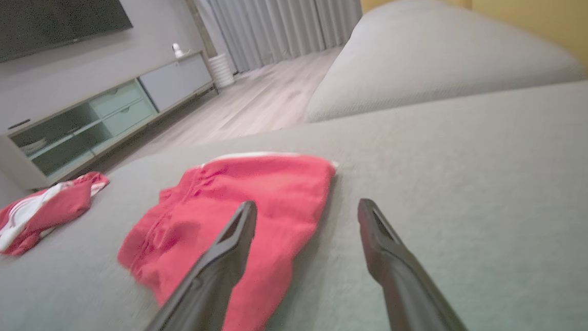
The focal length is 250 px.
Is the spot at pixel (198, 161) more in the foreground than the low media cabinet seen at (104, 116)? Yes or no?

yes

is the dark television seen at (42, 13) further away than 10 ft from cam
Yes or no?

no

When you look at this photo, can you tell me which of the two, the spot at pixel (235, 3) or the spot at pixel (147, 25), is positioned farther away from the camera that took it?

the spot at pixel (235, 3)

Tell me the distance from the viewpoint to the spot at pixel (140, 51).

8.6 ft

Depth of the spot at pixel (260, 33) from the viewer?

12.1 ft

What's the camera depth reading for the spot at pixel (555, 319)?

0.3 ft

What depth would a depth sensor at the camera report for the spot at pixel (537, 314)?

0.4 ft

